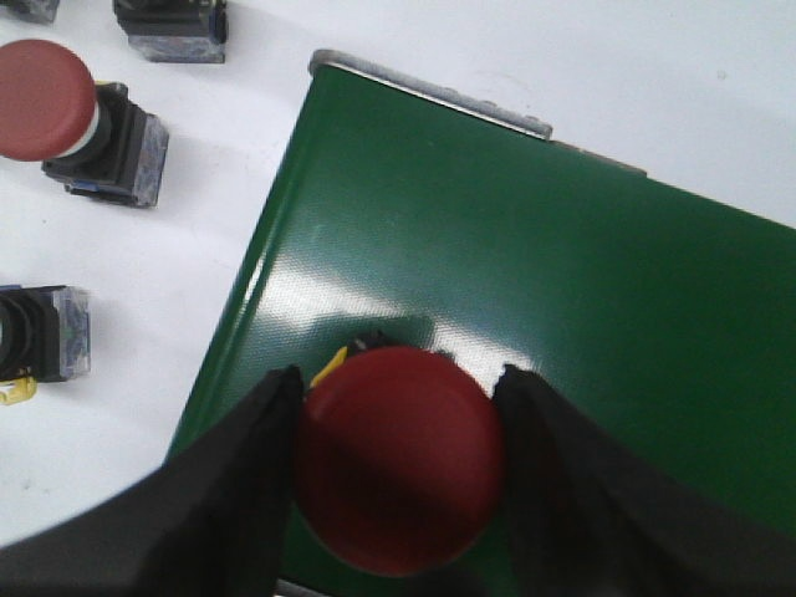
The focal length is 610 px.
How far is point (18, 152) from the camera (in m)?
0.185
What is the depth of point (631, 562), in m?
0.069
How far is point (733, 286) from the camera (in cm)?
19.0
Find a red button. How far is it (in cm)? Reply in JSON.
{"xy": [47, 96], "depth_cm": 18.5}
